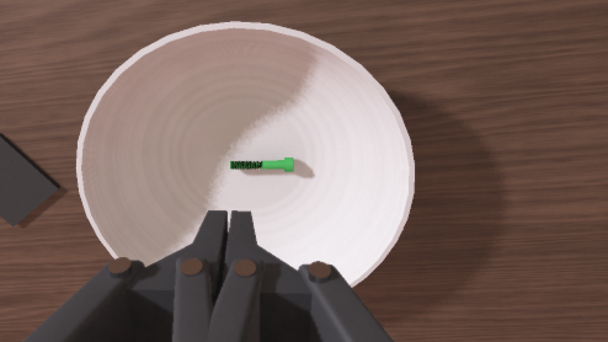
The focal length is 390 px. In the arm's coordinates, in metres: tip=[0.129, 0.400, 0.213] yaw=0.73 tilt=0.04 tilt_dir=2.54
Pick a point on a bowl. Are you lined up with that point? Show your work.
Bowl: at (246, 113)
Where the gripper would land: (253, 91)
Error right in the image ≈ -0.004 m
Error up in the image ≈ -0.015 m
Image right, in the arm's axes = (cos(yaw), sin(yaw)) = (cos(0.73), sin(0.73)) = (0.745, 0.667)
Image up, in the arm's axes = (-sin(yaw), cos(yaw)) = (-0.667, 0.745)
Move = error right * image right + error up * image up = -0.004 * (0.745, 0.667) + (-0.015) * (-0.667, 0.745) = (0.007, -0.014) m
New position = tip + move = (0.129, 0.400) + (0.007, -0.014) = (0.136, 0.386) m
Distance to move = sqrt(0.007^2 + (-0.014)^2) = 0.016 m
Lined up (within 0.02 m)? 0.016 < 0.02, so yes
